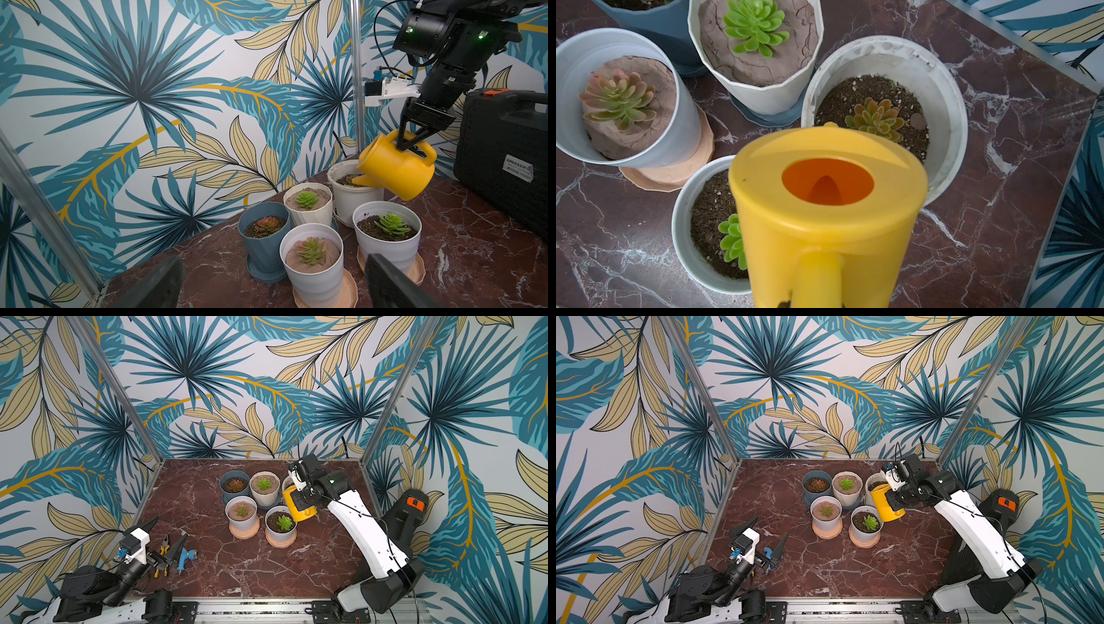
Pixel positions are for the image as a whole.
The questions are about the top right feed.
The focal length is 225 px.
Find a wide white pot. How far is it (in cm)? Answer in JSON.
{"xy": [945, 103], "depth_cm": 23.7}
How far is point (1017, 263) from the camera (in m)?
0.381
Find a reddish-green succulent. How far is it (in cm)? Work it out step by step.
Pixel: (877, 119)
Edge pixels: (854, 109), (903, 124)
Apparent size = √((903 − 854)² + (124 − 109)²) = 51 px
Actual size ≈ 5.7 cm
Distance = focal length × actual size / apparent size = 225 × 5.7 / 51 = 25.1 cm
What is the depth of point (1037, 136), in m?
0.394
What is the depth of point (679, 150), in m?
0.268
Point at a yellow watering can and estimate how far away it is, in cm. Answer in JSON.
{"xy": [827, 214], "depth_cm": 7.9}
